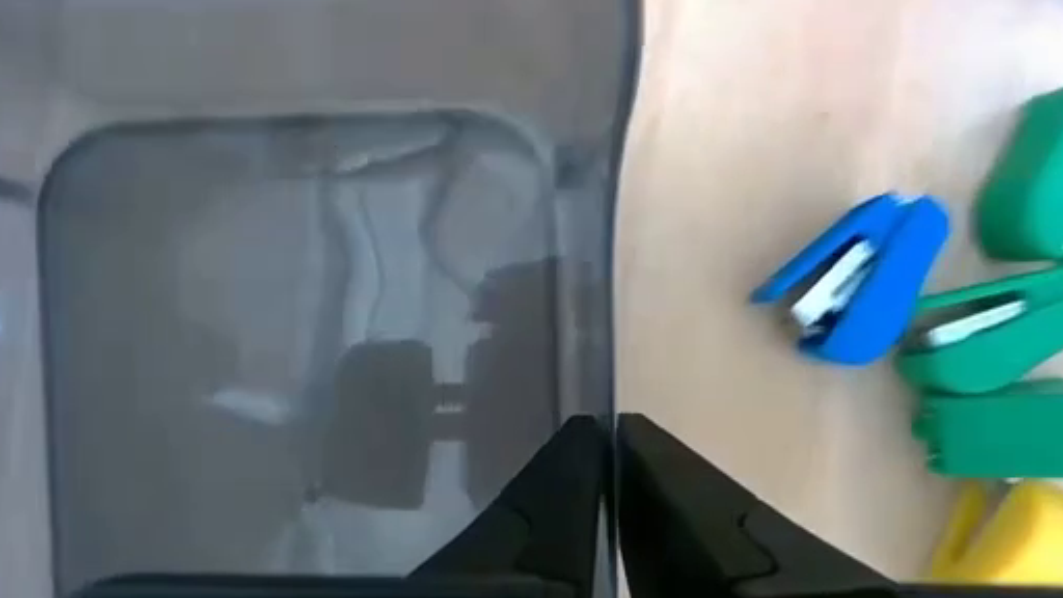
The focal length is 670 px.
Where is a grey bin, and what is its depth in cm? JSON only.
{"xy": [246, 192], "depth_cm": 15.6}
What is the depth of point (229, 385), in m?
0.157
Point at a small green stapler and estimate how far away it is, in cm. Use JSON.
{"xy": [993, 327], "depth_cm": 14.1}
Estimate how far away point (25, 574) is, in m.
0.159
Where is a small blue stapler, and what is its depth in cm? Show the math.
Position in the image: (858, 268)
Opposite edges: (825, 231), (910, 316)
Size in pixels = √((910 − 825)² + (316 − 231)²) = 120 px
True size ≈ 2.5 cm
Depth = focal length × true size / size in pixels = 670 × 2.5 / 120 = 14.0 cm
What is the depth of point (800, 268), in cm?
14.2
